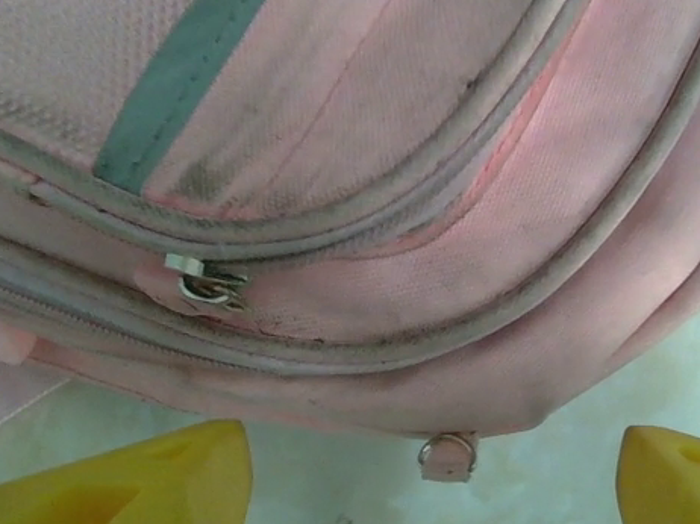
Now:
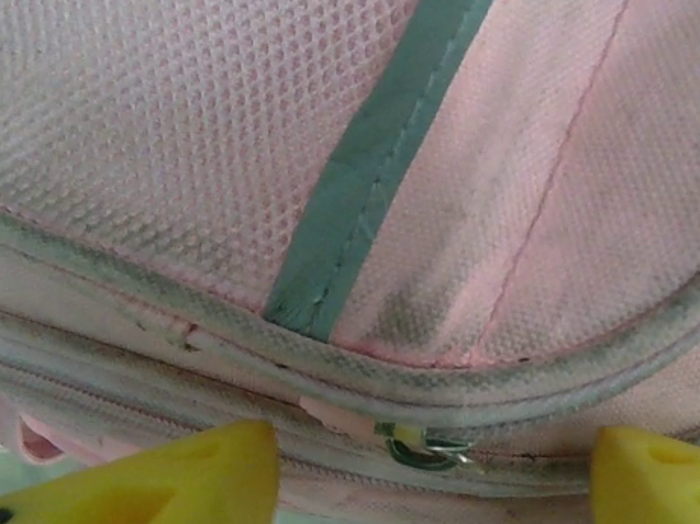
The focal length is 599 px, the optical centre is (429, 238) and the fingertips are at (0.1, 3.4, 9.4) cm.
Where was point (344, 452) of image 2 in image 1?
[172, 330]
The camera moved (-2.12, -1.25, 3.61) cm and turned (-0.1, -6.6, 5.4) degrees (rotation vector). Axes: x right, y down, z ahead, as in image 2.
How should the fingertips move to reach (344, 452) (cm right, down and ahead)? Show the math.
Same point in image 1: (172, 330)
Lens distortion: small
With the camera's turn undone = (172, 330) rotated by (0.1, 6.6, -5.4) degrees = (259, 345)
Disparity in y = 345 - 452 = -107 px
Pixels from centre = 345 - 238 = 107 px
Depth = (focal length * move down - pixels from centre * move ahead) / disparity = (599 * (-1.25) - 107 * 3.61) / (-107) = (-748.75 - 386.27) / (-107) = -1135.02 / (-107) = 10.6 cm
Right of the camera = (x - centre x) * depth / focal length = (344 - 429) * 10.6 / 599 = -1.5 cm
Down from the camera = (y - centre y) * depth / focal length = (452 - 238) * 10.6 / 599 = 3.8 cm
Offset = (right, down, depth) - fingertips = (-1.5, 3.8, 10.6) - (0.1, 3.4, 9.4) = (-1.6, 0.4, 1.2) cm
Would the fingertips close on that exact spot? maybe
